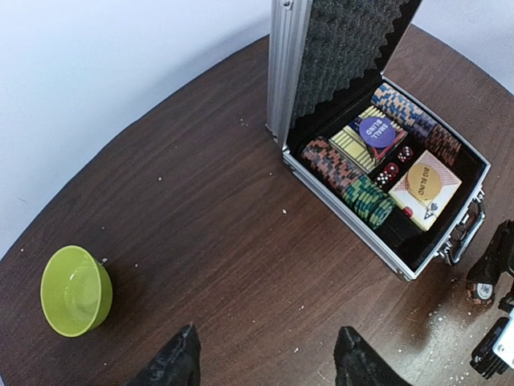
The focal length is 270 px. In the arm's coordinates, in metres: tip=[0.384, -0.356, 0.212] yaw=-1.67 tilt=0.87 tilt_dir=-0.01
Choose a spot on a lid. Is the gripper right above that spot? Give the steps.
Lid: at (332, 47)
Where the gripper would land: (286, 327)
Gap right in the picture ≈ 0.058 m
Gap up in the picture ≈ 0.232 m
Picture right, in the arm's axes = (cos(yaw), sin(yaw)) = (cos(-1.67), sin(-1.67)) = (-0.099, -0.995)
Picture up, in the arm's axes = (-sin(yaw), cos(yaw)) = (0.995, -0.099)
Move = gap right × picture right + gap up × picture up = 0.058 × (-0.099, -0.995) + 0.232 × (0.995, -0.099) = (0.225, -0.081) m
New position = tip + move = (0.384, -0.356) + (0.225, -0.081) = (0.609, -0.437) m
Distance to move = √(0.225² + (-0.081)²) = 0.239 m
Lined up (within 0.02 m)? 0.239 ≥ 0.02, so no
